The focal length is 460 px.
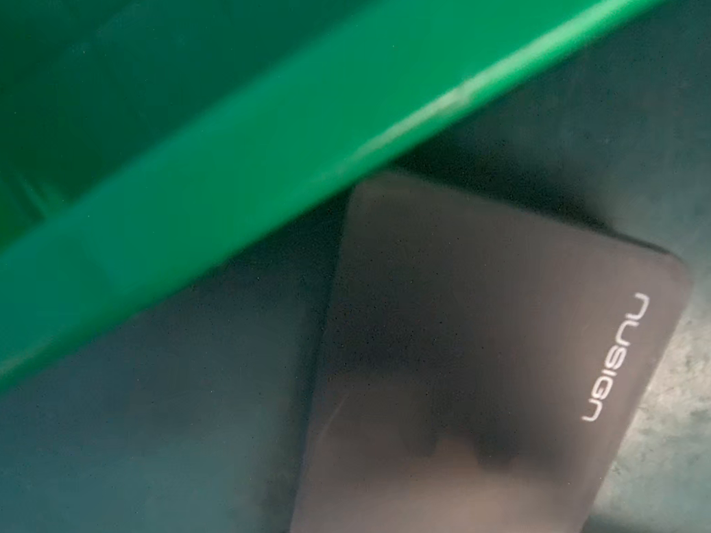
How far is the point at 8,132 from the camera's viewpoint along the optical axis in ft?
0.38

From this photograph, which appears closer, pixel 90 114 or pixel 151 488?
pixel 90 114

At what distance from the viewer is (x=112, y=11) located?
0.11m

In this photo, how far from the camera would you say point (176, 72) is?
0.11 metres

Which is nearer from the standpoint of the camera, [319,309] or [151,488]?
[319,309]

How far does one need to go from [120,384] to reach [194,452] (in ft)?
0.08

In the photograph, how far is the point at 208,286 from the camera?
120 millimetres

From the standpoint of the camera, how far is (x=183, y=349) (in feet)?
0.41

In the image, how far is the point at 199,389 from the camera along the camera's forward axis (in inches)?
5.01

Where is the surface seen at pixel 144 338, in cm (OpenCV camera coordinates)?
(-5.2, 1.8, 12.5)

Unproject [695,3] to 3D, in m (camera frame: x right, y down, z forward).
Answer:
(0.070, -0.050, 0.092)

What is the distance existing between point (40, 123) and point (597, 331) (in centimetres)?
12.4

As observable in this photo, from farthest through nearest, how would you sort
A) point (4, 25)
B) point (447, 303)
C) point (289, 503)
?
point (289, 503), point (4, 25), point (447, 303)

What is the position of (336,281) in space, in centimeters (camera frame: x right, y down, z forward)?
(-0.3, 0.3, 9.2)

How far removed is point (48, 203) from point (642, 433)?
0.16 metres

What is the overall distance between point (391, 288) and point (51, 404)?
102 mm

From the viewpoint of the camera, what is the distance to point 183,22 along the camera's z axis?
105mm

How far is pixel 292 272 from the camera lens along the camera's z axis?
116mm

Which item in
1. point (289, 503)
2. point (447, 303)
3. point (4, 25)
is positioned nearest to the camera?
point (447, 303)

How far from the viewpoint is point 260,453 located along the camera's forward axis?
130 mm

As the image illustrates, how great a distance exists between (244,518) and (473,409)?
8.4cm

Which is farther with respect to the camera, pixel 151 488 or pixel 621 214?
pixel 151 488

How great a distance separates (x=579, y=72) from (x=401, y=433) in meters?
0.08
